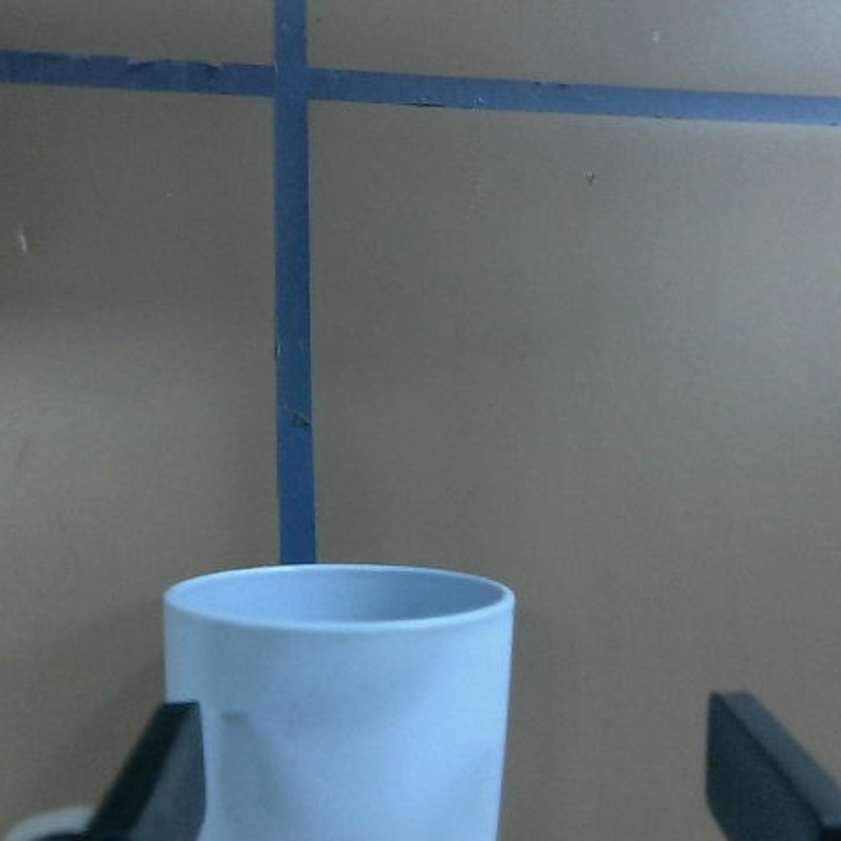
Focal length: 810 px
in-plane offset from the tool axis to the small pale lavender-blue plastic cup (mm): 19 to the left, 12 up
